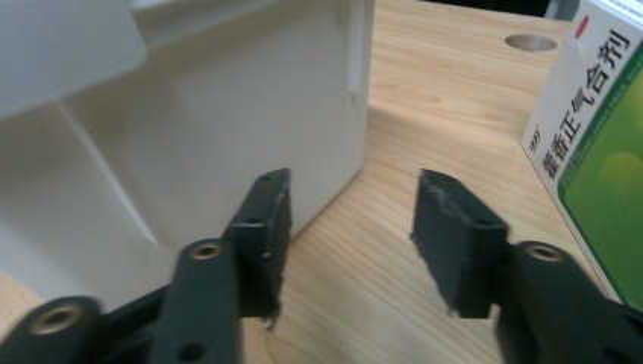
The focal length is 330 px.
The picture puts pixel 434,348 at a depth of 13.4 cm.
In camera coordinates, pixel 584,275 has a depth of 6.1 cm.
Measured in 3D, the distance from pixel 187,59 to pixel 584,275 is 9.9 cm.
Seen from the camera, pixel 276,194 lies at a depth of 8.5 cm.
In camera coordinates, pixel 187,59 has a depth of 8.4 cm.
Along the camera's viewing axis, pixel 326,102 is 14.4 cm out.
